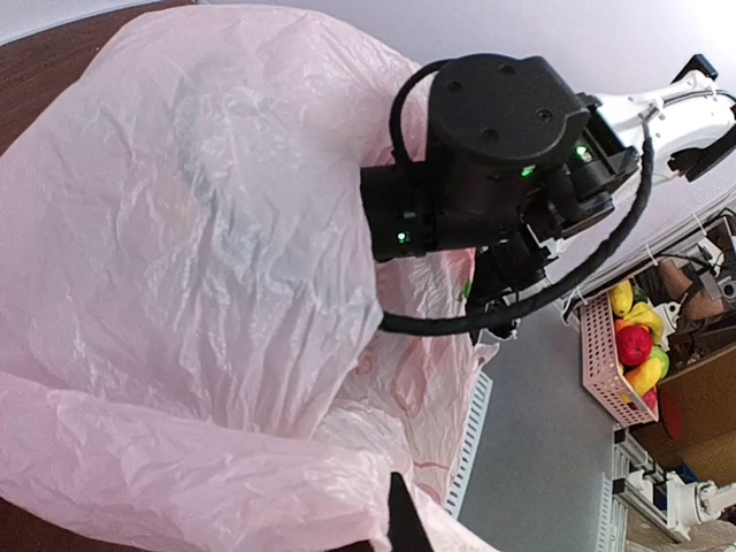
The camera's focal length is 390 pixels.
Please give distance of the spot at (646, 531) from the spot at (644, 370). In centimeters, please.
Around 37.0 cm.
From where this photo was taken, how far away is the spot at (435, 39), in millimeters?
539 mm.
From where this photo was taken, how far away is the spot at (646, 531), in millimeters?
It's about 563 mm away.
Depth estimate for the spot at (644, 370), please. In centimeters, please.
I'd say 57.6 cm.
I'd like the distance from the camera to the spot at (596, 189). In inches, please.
The camera is 7.6 in from the spot at (596, 189).
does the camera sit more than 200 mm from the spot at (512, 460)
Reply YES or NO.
YES
